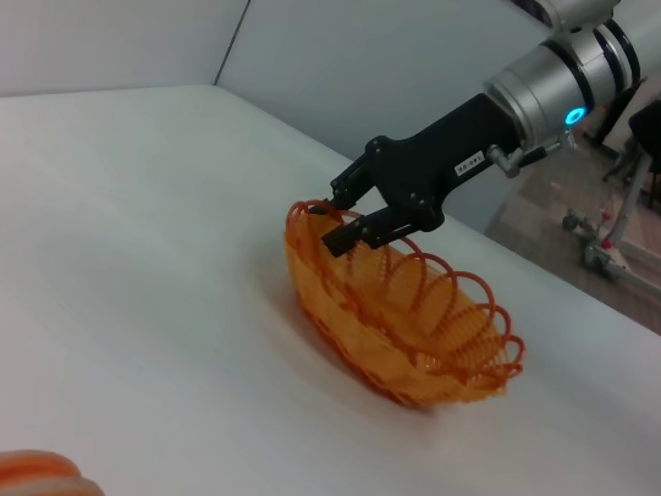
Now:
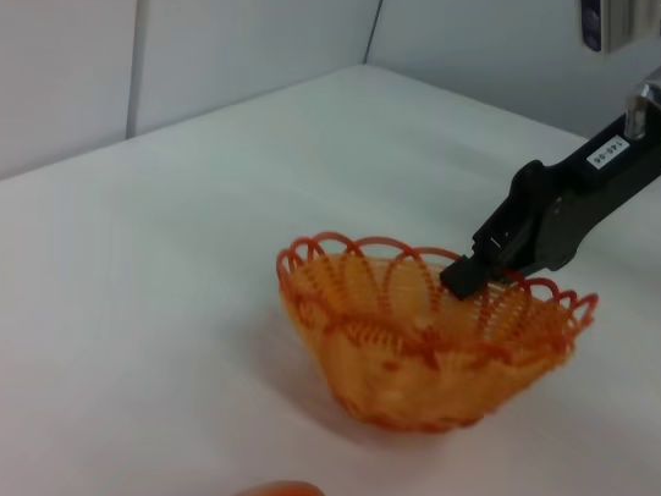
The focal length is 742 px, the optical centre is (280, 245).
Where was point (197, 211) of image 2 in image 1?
[6, 186]
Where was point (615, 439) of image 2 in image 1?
[386, 453]
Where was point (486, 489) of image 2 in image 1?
[255, 487]
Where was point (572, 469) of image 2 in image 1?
[341, 476]
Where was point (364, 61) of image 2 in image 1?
[215, 83]
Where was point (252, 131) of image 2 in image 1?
[86, 122]
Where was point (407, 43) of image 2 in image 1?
[259, 73]
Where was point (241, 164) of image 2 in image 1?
[66, 150]
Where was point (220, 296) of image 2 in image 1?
[13, 271]
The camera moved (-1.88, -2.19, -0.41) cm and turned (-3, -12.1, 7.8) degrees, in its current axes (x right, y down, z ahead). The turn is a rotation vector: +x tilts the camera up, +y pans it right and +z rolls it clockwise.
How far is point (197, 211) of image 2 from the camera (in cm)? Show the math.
Match in image 1: (6, 186)
Lens distortion: small
Corrected for the turn = (6, 186) rotated by (3, 12.1, -7.8) degrees = (165, 177)
Shift in y = 177 - 211 = -34 px
Pixels from centre = 177 - 245 = -68 px
Depth = (focal length * move down - pixels from centre * move ahead) / shift = (742 * (-2.19) - (-68) * (-0.41)) / (-34) = (-1624.98 - 27.88) / (-34) = -1652.86 / (-34) = 48.6 cm
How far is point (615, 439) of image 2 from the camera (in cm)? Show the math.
Match in image 1: (386, 453)
Lens distortion: small
Corrected for the turn = (386, 453) rotated by (3, 12.1, -7.8) degrees = (577, 395)
Shift in y = 395 - 439 = -44 px
Pixels from centre = 395 - 245 = 150 px
Depth = (focal length * move down - pixels from centre * move ahead) / shift = (742 * (-2.19) - 150 * (-0.41)) / (-44) = (-1624.98 - (-61.5)) / (-44) = -1563.48 / (-44) = 35.5 cm
